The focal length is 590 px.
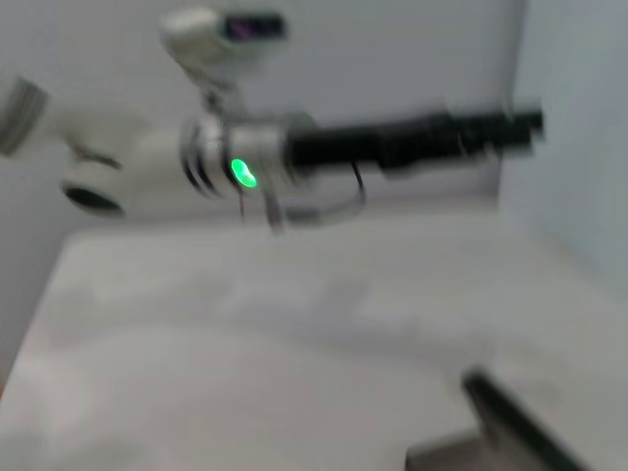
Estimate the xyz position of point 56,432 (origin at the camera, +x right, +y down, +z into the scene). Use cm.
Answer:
(-19.4, 14.4, 44.2)

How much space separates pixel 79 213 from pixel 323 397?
48.0cm

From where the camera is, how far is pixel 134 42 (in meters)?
0.692

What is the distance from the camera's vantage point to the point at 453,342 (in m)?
0.519

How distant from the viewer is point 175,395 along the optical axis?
472mm

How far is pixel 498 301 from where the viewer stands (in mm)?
576

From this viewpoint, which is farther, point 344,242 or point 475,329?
point 344,242

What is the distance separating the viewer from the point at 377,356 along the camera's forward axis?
50.6 centimetres

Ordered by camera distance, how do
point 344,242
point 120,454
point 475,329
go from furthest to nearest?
point 344,242 > point 475,329 > point 120,454

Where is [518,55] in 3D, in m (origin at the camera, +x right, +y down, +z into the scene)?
(0.253, -0.232, 0.766)

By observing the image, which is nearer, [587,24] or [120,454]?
[120,454]

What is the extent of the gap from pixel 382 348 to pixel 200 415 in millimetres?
162

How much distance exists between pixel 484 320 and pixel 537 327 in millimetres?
46

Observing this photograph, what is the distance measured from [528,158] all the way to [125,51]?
511mm

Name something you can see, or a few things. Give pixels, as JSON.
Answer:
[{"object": "case", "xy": [510, 423]}]

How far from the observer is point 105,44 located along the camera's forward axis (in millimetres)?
688

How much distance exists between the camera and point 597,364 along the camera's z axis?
492 millimetres

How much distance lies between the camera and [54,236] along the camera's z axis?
80.0 centimetres
